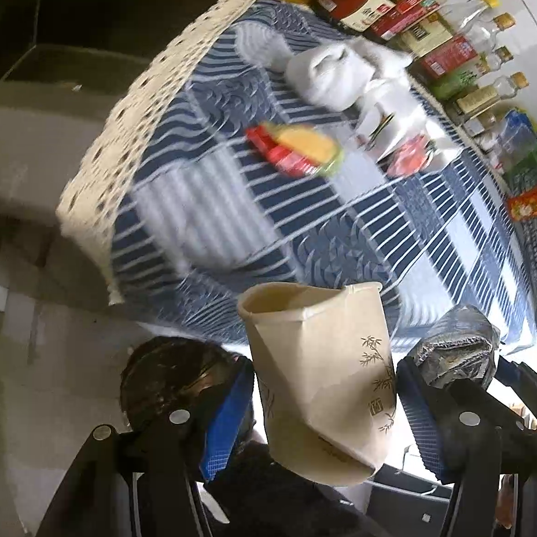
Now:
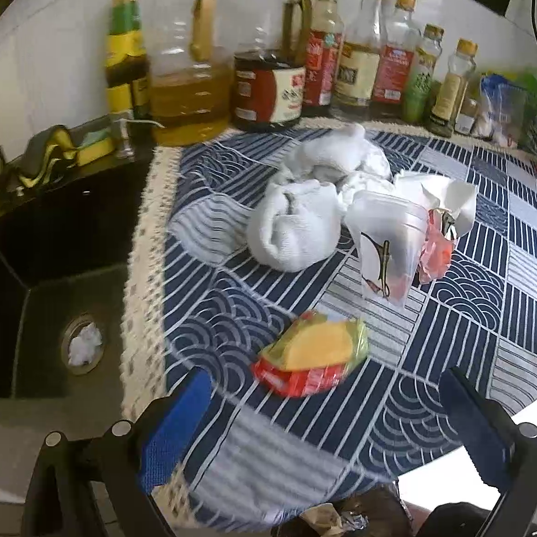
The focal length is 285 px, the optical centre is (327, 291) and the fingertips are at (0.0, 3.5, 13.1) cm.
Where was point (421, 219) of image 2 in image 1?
[414, 129]
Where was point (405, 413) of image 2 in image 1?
[340, 235]
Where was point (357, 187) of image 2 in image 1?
[383, 85]
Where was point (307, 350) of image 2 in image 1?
[297, 139]
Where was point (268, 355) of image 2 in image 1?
[268, 126]
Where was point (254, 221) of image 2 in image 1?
[304, 55]
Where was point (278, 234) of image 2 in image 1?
[322, 67]
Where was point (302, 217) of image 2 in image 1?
[344, 69]
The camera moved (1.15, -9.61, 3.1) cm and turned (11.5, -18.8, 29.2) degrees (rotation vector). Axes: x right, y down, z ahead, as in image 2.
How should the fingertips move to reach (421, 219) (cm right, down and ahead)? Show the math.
Same point in image 1: (414, 129)
Lens distortion: too large to triangulate
Depth by eye ≈ 17.8 cm
Right of the camera ≈ 6.2 cm
Down from the camera ≈ -4.8 cm
Offset = (right, down, depth) - fingertips = (6.2, -4.8, 17.8) - (0.0, 3.5, 13.1) = (6.2, -8.3, 4.7) cm
Between the fingers? no
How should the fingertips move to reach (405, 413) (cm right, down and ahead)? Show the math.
Same point in image 1: (340, 235)
Lens distortion: too large to triangulate
Depth by eye ≈ 16.9 cm
Right of the camera ≈ 5.1 cm
Down from the camera ≈ 8.0 cm
Offset = (right, down, depth) - fingertips = (5.1, 8.0, 16.9) - (0.0, 3.5, 13.1) = (5.1, 4.5, 3.8) cm
Between the fingers? no
